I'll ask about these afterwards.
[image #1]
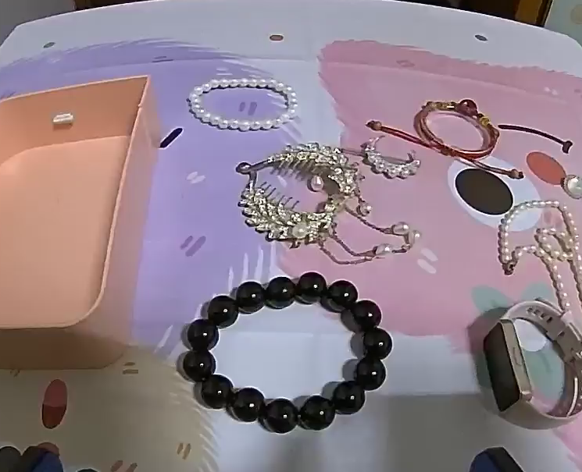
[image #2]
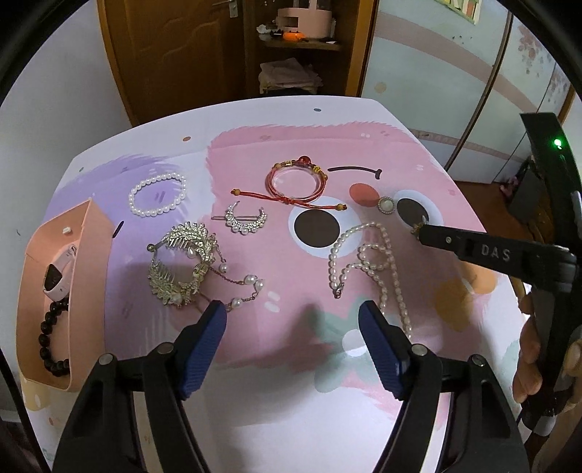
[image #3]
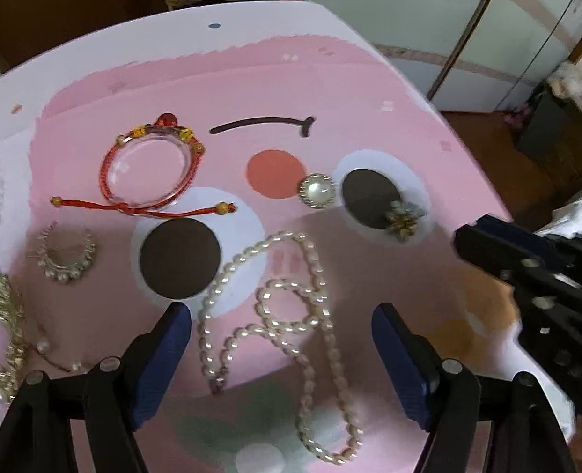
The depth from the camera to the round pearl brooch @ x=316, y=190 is 0.157m.
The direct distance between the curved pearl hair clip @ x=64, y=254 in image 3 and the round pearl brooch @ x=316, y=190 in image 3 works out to 0.144m.
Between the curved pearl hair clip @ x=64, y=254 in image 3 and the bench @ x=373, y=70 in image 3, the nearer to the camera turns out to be the curved pearl hair clip.
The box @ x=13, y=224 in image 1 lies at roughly 0.271m from the camera.
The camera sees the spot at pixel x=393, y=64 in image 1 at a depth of 0.395m.
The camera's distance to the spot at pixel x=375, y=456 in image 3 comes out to 0.106m.
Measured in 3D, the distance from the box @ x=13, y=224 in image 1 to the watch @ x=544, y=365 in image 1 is 0.324m.
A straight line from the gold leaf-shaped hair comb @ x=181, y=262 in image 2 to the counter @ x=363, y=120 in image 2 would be 0.341m long.
